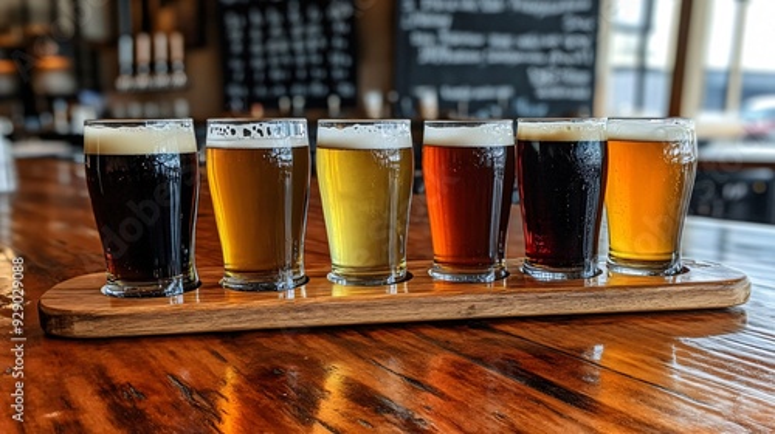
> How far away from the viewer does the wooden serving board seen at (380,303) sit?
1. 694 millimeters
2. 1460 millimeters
1
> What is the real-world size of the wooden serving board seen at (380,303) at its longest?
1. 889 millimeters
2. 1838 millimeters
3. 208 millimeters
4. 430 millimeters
4
